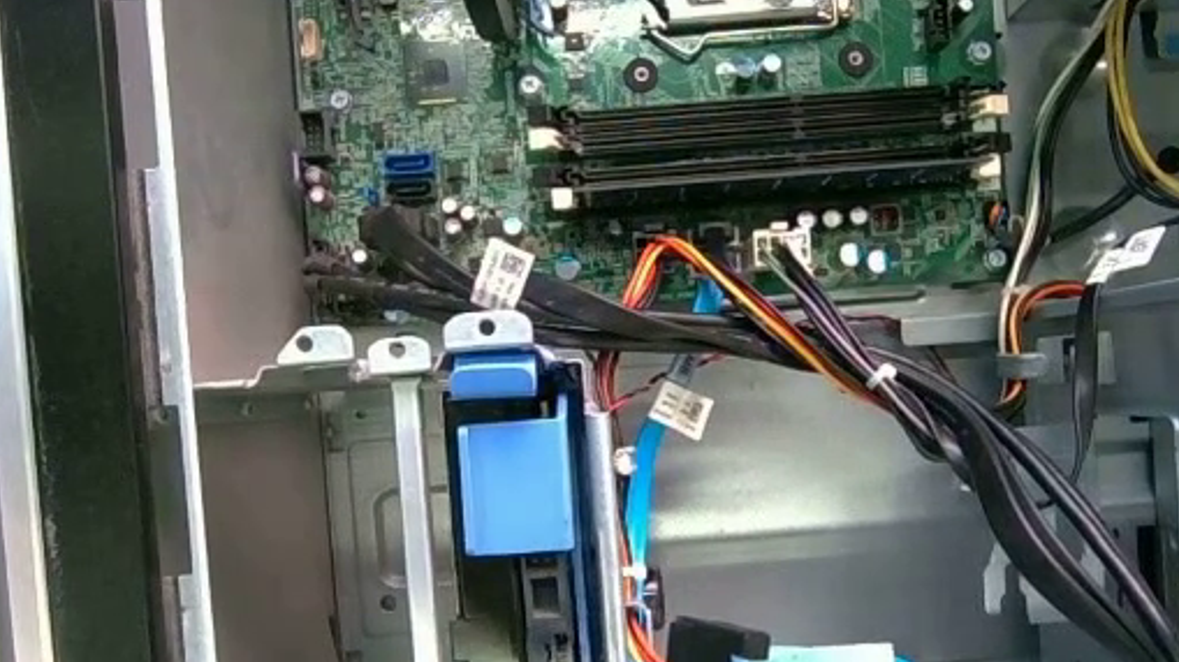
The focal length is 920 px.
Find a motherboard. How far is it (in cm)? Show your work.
Location: (582, 45)
Endpoints: (297, 64), (997, 64)
Span in the image = 997 - 297 = 700 px
Actual span ≈ 24.7 cm
Distance from the camera = focal length · actual span / span in the image = 920 · 24.7 / 700 = 32.5 cm
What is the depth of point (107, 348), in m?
0.17
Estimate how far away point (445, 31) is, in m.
0.32
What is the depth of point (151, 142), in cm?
17.0
